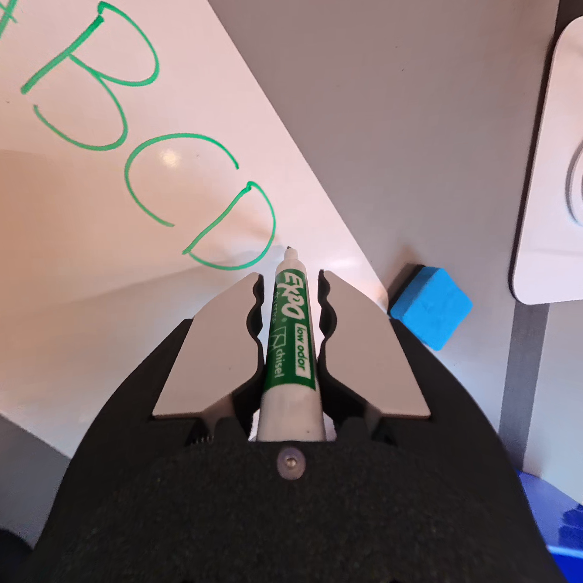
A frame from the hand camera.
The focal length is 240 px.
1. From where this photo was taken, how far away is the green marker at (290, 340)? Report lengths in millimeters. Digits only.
81
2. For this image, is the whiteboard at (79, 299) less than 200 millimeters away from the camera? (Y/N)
Y
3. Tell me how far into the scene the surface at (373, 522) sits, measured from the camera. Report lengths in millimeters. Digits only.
42
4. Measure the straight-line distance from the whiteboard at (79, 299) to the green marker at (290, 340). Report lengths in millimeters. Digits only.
133
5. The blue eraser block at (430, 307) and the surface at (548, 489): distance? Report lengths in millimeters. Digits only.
277
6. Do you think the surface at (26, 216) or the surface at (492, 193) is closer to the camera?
surface at (26, 216)
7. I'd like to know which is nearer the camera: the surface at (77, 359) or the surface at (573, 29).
surface at (77, 359)
